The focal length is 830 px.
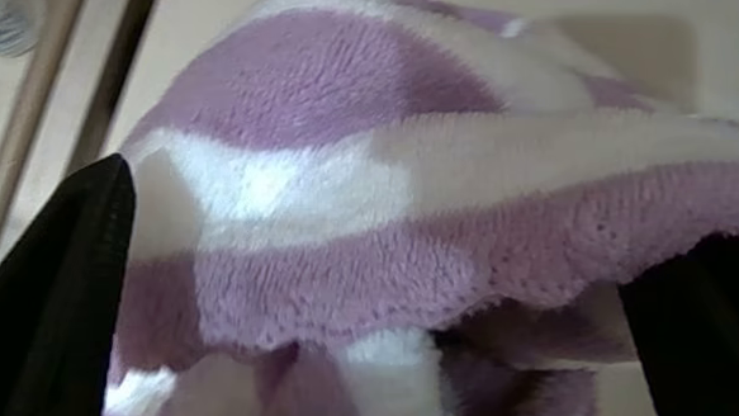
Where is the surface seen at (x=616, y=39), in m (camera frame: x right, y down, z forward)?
(0.083, -0.057, 0.288)

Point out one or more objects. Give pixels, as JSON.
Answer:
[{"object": "towel", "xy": [368, 260]}]

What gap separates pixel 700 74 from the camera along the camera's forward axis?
0.934ft

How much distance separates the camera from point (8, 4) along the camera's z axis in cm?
65.0

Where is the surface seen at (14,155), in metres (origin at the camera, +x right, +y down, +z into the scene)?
(-0.138, -0.020, 0.309)

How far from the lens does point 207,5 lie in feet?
0.96

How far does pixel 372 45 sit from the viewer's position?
0.10m

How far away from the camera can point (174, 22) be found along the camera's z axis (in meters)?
0.29

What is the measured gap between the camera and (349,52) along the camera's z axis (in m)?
0.10

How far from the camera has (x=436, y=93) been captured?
0.10 metres

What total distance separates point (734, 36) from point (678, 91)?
0.083 ft

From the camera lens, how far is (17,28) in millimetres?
672
